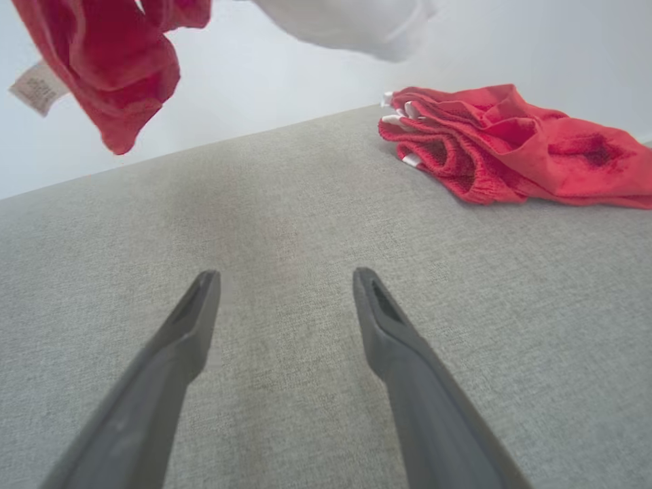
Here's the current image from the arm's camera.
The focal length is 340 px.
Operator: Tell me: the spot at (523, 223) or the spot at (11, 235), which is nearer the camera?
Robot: I'd say the spot at (523, 223).
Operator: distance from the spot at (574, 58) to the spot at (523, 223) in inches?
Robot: My estimate is 26.9 in.
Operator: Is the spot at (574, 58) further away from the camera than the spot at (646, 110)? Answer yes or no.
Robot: no
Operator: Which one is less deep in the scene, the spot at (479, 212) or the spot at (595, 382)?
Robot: Going with the spot at (595, 382).
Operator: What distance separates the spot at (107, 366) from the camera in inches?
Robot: Around 6.3 in.
